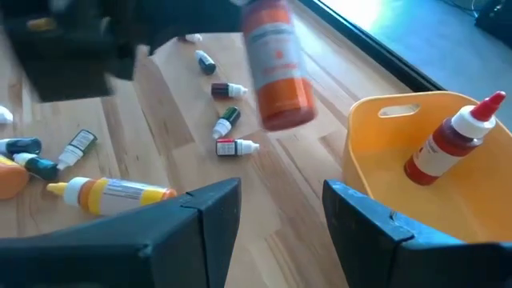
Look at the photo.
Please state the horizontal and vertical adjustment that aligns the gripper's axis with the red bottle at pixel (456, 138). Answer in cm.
right 16.7 and down 2.2

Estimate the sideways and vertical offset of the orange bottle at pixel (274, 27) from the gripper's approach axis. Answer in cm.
left 0.2 and up 6.7

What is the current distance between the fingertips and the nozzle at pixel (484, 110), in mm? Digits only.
211

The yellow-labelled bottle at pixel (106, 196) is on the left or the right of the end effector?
left

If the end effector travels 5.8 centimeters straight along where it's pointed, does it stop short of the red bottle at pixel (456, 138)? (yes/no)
yes

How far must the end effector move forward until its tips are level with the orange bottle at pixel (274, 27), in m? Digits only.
0.075

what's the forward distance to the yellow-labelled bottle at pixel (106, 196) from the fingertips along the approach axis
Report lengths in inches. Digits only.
4.0

